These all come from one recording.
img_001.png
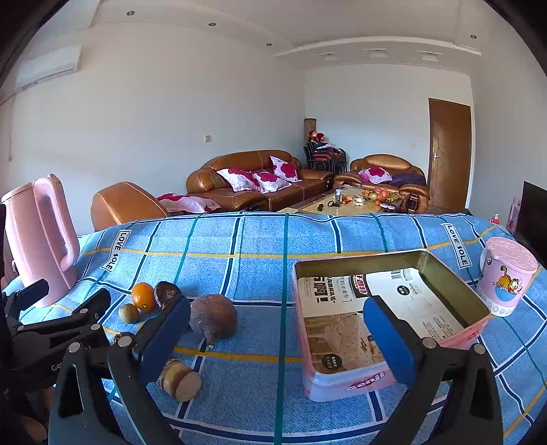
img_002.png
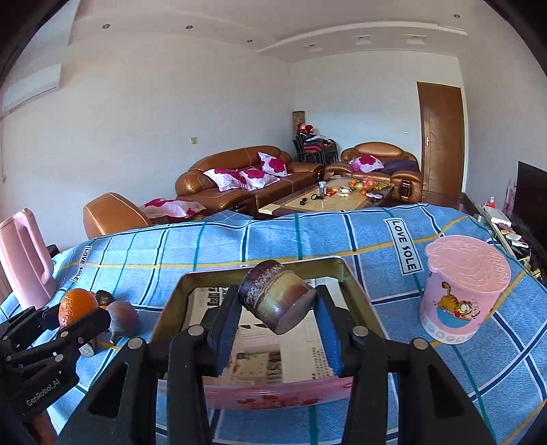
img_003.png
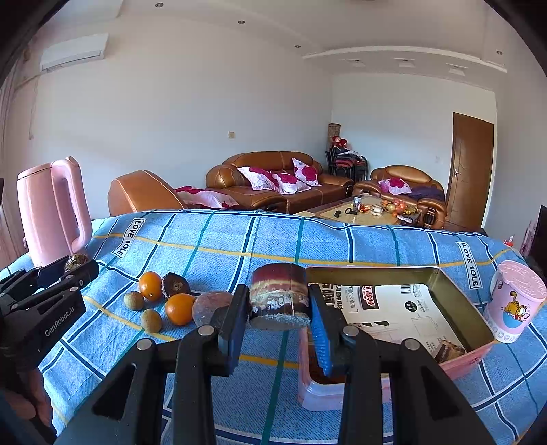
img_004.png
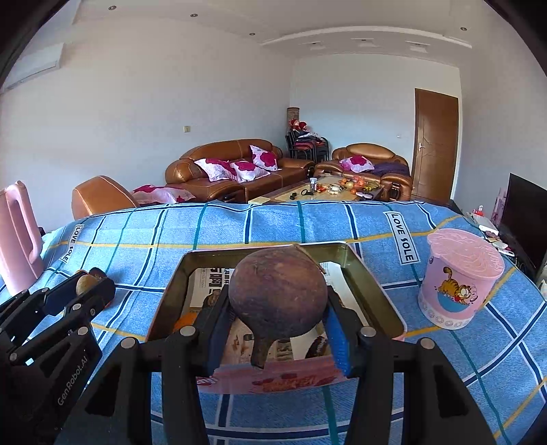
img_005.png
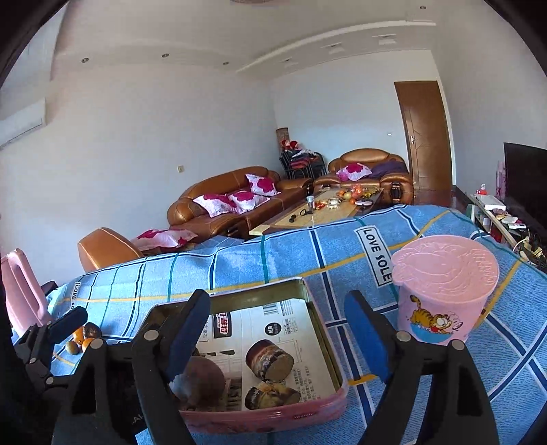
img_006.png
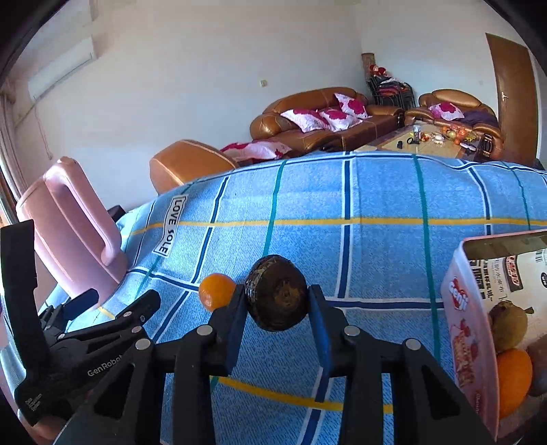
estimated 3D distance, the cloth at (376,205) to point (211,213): 0.2 m
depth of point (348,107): 2.2 m
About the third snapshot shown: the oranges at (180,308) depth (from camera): 0.2 m
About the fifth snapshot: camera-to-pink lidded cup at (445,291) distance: 0.1 m
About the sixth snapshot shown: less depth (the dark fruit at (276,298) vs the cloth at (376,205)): the dark fruit
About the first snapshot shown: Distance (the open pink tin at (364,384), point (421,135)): 4.3 m
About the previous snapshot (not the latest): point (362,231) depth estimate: 0.3 m
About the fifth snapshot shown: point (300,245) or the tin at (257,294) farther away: point (300,245)
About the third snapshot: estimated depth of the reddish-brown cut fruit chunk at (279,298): 0.1 m
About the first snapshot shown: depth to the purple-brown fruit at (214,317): 0.2 m
